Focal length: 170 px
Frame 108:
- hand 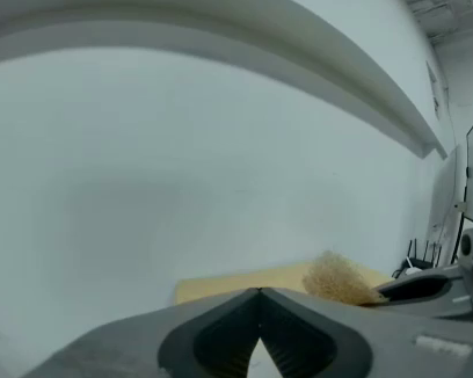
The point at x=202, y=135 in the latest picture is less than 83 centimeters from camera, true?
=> yes
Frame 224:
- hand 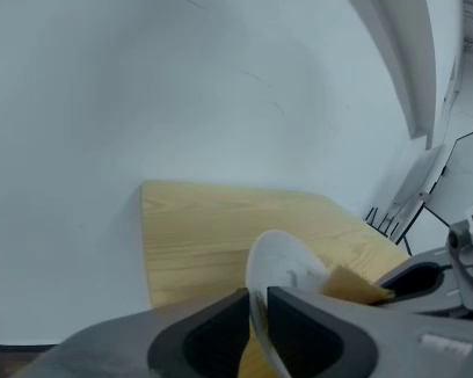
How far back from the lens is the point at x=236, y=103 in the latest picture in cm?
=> 31.0
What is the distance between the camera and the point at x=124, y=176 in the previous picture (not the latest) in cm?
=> 35.3
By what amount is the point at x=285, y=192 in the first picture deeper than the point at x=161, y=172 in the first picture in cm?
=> 9.9
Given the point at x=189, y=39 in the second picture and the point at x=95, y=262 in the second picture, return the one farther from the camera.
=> point at x=95, y=262 in the second picture
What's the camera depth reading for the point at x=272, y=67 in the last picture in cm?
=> 30.4
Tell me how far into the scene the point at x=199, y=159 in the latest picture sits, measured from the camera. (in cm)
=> 32.8
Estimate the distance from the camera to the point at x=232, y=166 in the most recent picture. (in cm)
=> 36.9
